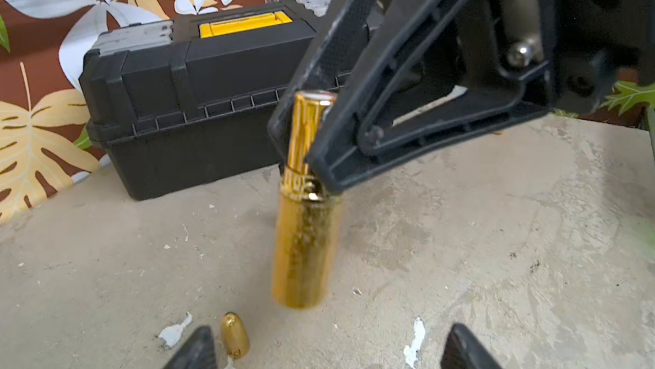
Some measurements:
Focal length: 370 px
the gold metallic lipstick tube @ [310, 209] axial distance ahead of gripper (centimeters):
2.0
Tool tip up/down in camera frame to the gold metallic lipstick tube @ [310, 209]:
up
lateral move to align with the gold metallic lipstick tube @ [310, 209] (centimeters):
0.7 to the left
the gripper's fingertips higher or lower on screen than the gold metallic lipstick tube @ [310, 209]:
lower
